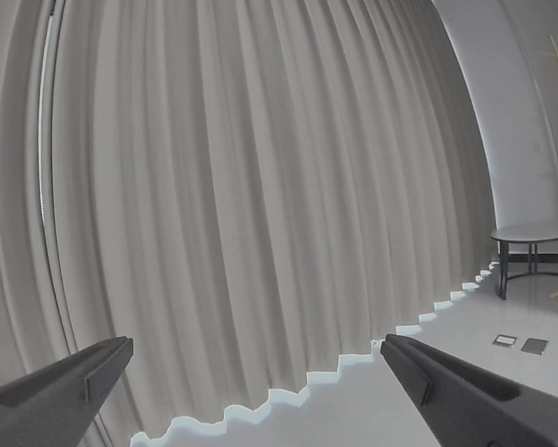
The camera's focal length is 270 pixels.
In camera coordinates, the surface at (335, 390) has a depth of 112 cm.
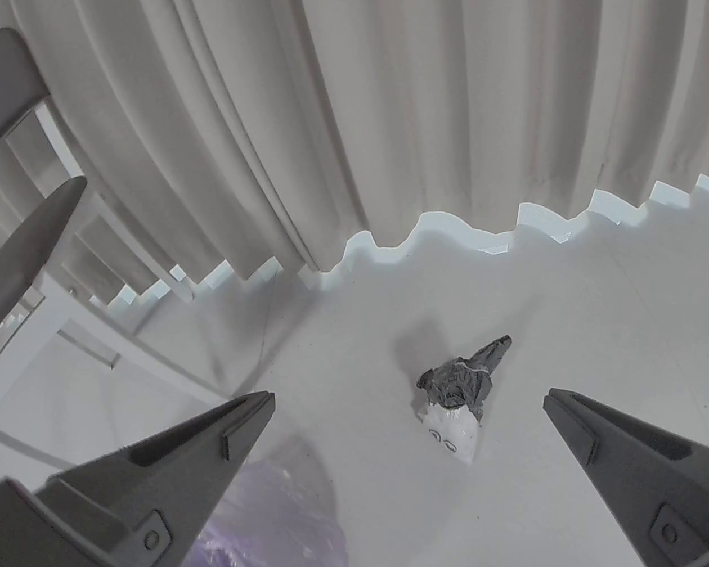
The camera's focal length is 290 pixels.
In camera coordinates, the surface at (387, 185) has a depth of 53 cm.
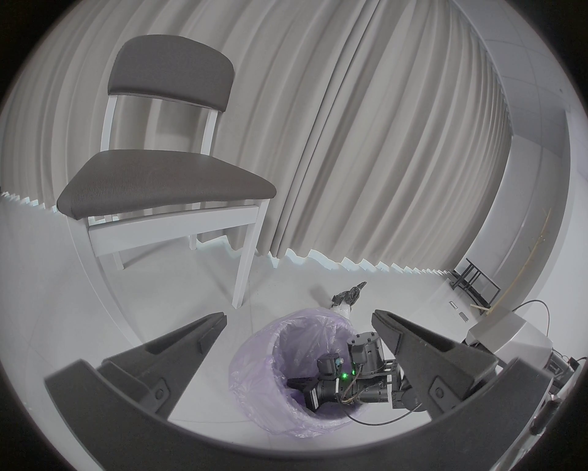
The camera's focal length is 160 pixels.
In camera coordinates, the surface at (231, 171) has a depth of 33 cm.
